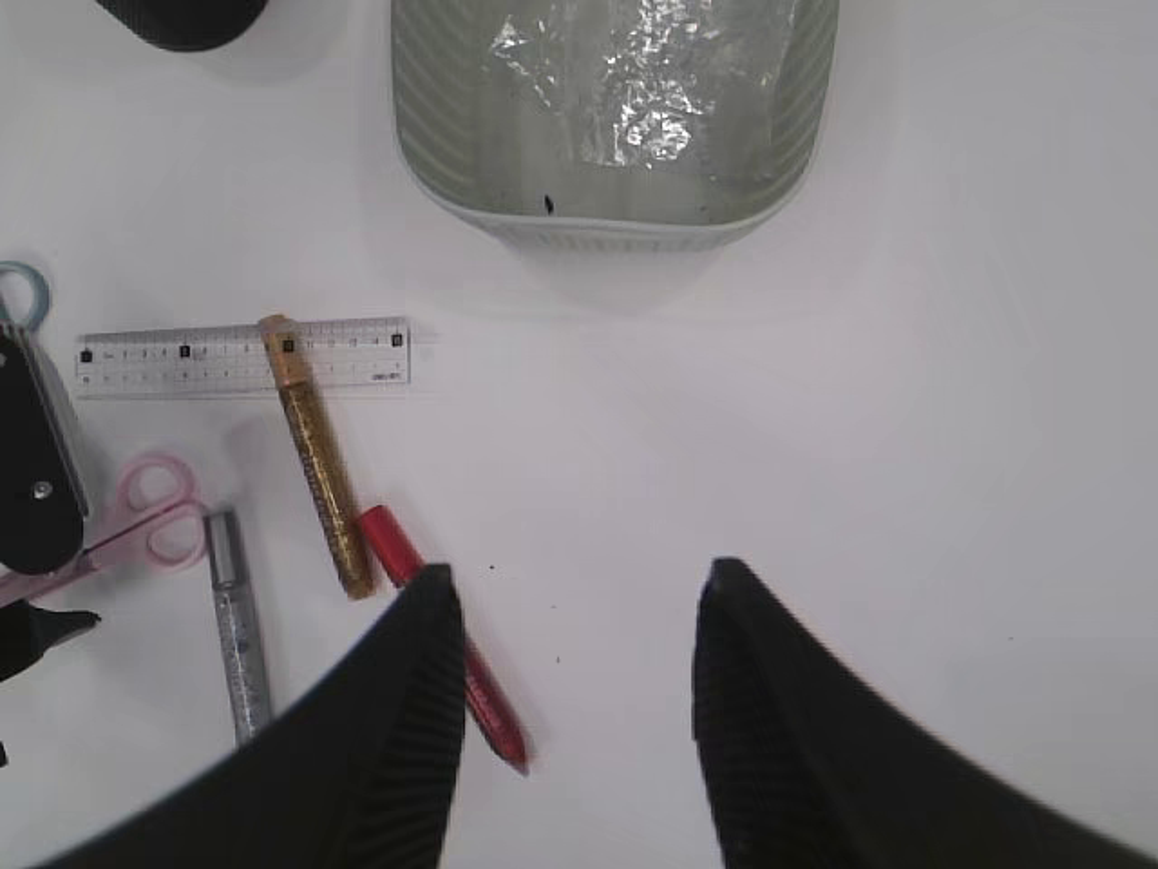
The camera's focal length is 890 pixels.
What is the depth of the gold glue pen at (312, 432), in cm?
39.5
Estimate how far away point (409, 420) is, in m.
0.399
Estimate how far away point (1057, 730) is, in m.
0.373
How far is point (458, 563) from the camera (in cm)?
39.5
